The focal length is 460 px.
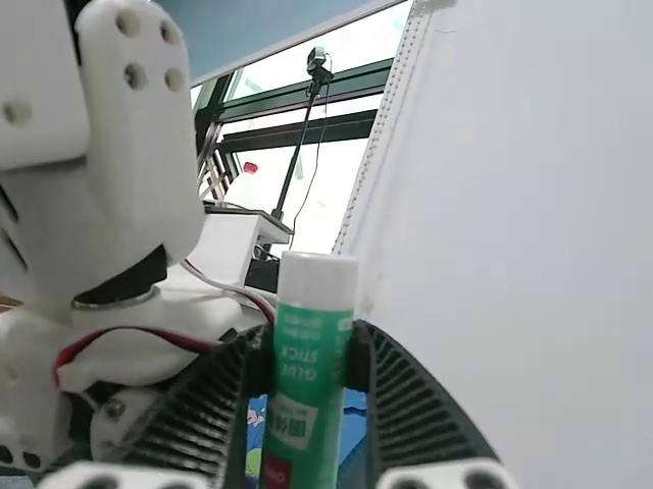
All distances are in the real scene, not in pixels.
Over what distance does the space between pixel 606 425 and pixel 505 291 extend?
0.511 feet

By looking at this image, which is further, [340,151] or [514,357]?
[340,151]

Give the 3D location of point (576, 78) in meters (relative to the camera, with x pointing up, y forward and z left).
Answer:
(0.197, 0.547, -0.284)

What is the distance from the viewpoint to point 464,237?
0.562 m

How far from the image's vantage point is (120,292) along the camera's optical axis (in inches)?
5.37

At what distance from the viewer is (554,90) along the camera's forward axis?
56.2cm

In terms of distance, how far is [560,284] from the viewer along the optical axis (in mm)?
467

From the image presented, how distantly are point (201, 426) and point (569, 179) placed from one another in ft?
1.675

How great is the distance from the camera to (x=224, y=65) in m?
1.030

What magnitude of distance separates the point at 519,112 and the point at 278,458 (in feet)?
1.860

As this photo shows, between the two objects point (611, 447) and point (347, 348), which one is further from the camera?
point (611, 447)

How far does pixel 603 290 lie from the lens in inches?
17.31

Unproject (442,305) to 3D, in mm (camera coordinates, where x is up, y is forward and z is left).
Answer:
(-72, 546, -124)

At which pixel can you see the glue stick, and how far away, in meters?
(306,386), 0.120 meters

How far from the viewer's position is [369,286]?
632mm

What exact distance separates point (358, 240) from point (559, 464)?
375 mm

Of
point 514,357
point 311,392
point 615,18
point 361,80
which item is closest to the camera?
point 311,392

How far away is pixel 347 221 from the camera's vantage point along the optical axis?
2.300 feet
